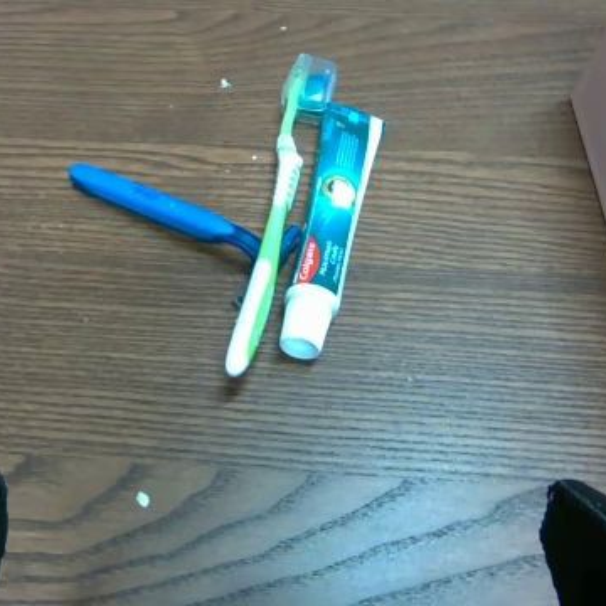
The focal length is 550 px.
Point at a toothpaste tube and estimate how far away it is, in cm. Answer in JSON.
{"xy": [350, 135], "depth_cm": 25.8}
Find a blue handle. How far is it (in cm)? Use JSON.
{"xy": [122, 192], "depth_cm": 24.2}
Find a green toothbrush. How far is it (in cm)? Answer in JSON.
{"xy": [313, 74], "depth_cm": 29.2}
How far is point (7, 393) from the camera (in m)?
0.205
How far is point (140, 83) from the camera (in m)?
0.304
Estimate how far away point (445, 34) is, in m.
0.330
